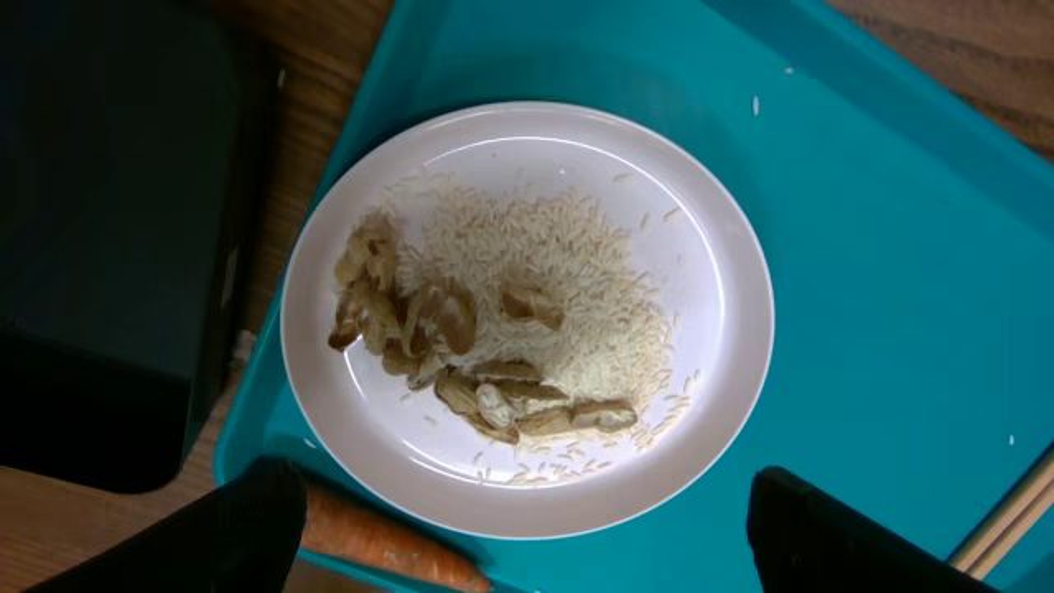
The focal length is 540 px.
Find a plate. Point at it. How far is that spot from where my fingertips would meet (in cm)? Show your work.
Where the fingertips would meet: pixel (523, 488), depth ≈ 9.5 cm
Plate: pixel (547, 147), depth ≈ 18.8 cm
Forward = object depth - fingertip depth = 18.8 - 9.5 = 9.3 cm
Right of the fingertips ≈ 0.8 cm
Down from the fingertips ≈ -8.7 cm
Straight-line distance = √(forward² + right² + down²) = √(9.3² + 0.8² + (-8.7)²) = 12.8 cm
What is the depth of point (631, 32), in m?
0.18
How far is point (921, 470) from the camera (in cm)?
25.4
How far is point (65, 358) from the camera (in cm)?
22.7
